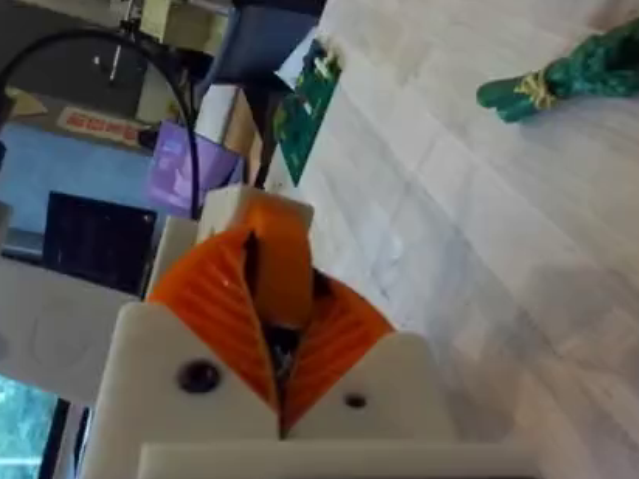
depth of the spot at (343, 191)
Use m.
0.586 meters.
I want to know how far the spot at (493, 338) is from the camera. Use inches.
12.9 inches.
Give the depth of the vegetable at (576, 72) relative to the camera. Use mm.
274 millimeters.
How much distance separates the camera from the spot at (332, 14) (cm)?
75.6 centimeters.
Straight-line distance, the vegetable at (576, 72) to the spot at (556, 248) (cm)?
8.6 centimeters.
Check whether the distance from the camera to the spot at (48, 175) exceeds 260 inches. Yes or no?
No.
